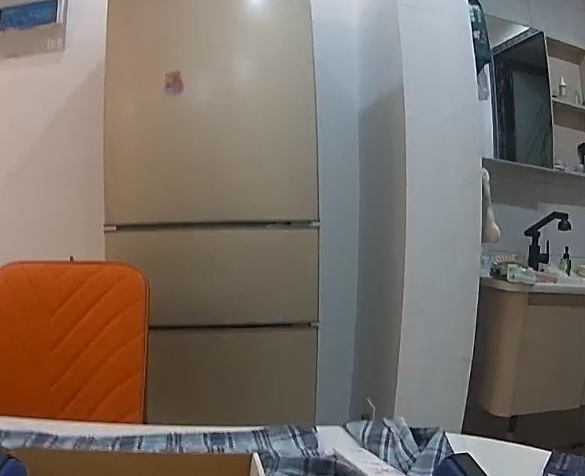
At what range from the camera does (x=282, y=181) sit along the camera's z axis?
3.824 feet

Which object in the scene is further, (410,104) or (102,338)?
(410,104)

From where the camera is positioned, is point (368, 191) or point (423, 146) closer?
point (423, 146)

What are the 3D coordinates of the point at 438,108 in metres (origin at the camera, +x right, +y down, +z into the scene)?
(0.416, -0.374, 1.297)

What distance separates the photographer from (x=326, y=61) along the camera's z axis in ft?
5.601

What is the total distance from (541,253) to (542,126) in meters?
0.509

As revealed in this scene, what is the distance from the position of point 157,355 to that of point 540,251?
150.0 centimetres

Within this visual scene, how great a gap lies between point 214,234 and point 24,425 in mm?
719

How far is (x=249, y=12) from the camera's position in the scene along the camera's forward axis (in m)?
1.146

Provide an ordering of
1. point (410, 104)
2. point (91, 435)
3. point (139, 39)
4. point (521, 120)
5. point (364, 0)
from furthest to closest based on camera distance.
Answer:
1. point (521, 120)
2. point (364, 0)
3. point (410, 104)
4. point (139, 39)
5. point (91, 435)

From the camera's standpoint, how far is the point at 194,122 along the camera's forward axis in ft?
3.714

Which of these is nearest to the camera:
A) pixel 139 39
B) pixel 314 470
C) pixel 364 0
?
pixel 314 470

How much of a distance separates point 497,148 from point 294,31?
984 mm

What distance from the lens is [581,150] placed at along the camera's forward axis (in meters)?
1.817

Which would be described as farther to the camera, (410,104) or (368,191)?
(368,191)

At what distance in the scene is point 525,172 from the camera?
1.794m

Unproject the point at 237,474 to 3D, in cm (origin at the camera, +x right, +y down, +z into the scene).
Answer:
(-4.5, 20.2, 38.0)

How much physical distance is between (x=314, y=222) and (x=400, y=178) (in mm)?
325

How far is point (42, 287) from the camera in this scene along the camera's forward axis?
72.7 cm

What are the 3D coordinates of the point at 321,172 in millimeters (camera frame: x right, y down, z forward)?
(105, -232, 1715)

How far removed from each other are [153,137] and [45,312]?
550 mm

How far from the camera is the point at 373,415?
147.0 cm

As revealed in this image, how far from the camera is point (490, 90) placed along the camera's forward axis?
171.8 centimetres
